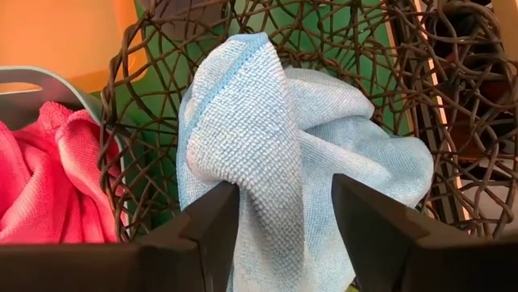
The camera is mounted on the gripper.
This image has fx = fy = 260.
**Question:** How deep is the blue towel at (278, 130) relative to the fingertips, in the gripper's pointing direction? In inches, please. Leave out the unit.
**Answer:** 0.3

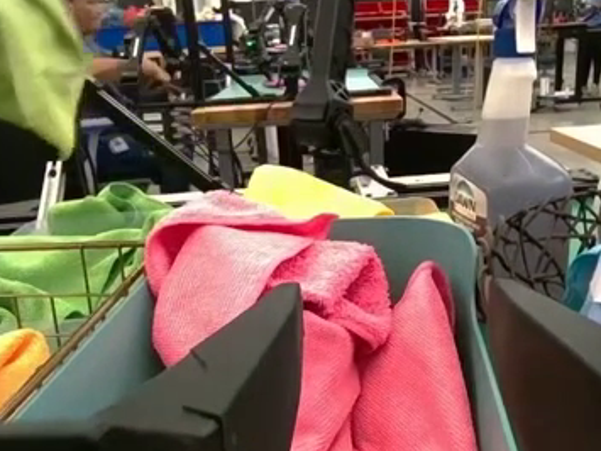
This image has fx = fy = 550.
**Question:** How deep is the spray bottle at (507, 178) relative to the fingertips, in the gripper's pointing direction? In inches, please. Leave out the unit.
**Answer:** 12.8

